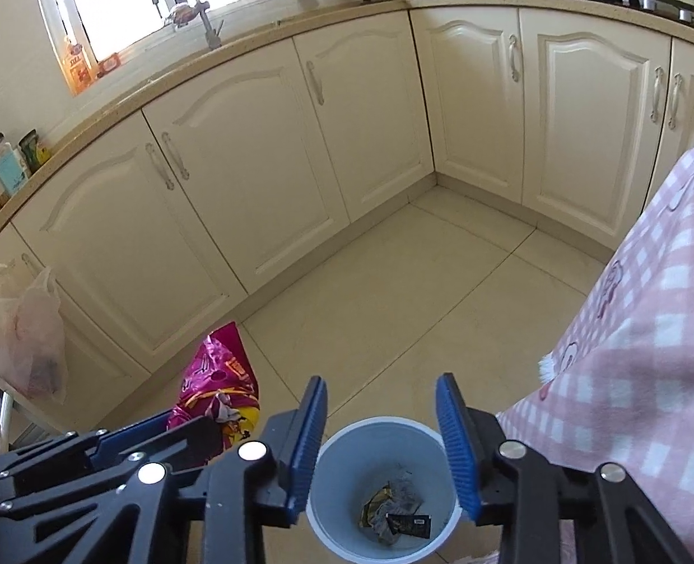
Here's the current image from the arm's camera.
Along the camera's viewing axis, the surface at (185, 214) is 0.845 m out.
Seen from the camera, the surface at (326, 23) lies at a depth of 0.769 m.
The segment joining the surface at (185, 214) and the surface at (326, 23) has a length of 0.655 m.
The surface at (372, 546) appears at a camera distance of 0.518 m.
The depth of the surface at (329, 233) minus the depth of the surface at (557, 218) comes out to 0.222 m.
